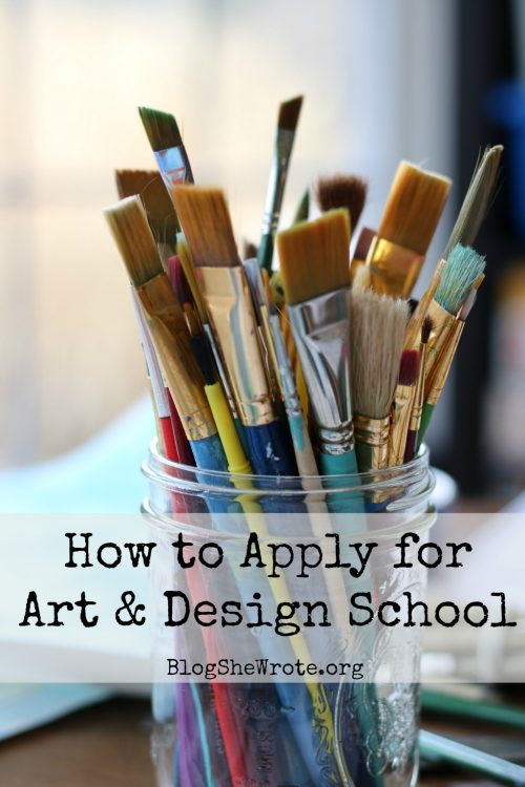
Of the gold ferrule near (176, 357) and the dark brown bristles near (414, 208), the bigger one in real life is the gold ferrule.
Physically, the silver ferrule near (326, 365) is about four centimetres in length.
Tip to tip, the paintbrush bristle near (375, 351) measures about four centimetres.
